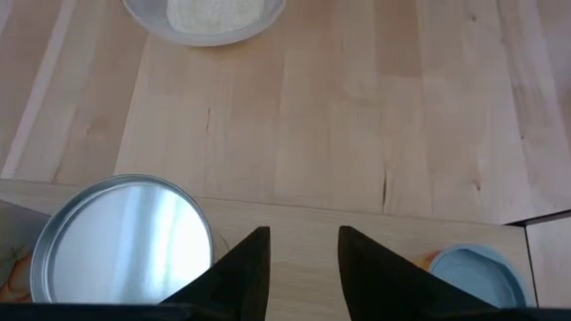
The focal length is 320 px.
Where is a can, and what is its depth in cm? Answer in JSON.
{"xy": [127, 246], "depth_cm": 12.6}
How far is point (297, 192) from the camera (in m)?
0.282
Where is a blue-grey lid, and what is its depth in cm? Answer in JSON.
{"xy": [467, 264], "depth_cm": 19.9}
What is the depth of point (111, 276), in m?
0.123
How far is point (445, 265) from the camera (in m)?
0.196
